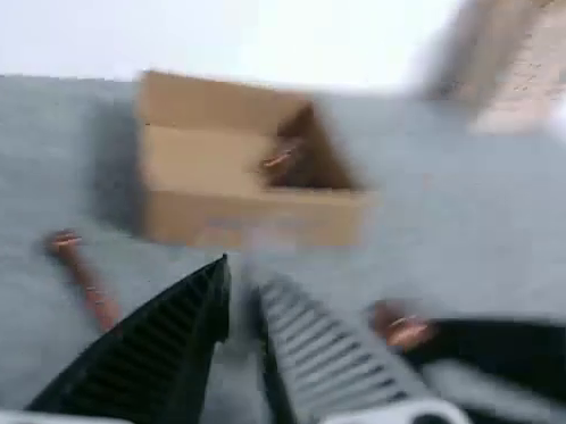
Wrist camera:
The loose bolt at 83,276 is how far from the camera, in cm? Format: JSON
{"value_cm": 28.7}

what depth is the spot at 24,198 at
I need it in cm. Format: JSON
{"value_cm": 32.7}

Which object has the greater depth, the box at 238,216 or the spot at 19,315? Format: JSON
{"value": "box at 238,216"}

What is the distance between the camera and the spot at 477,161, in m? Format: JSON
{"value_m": 0.557}

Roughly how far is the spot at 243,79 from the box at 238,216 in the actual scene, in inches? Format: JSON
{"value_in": 9.5}

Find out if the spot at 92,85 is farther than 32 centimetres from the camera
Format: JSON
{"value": true}

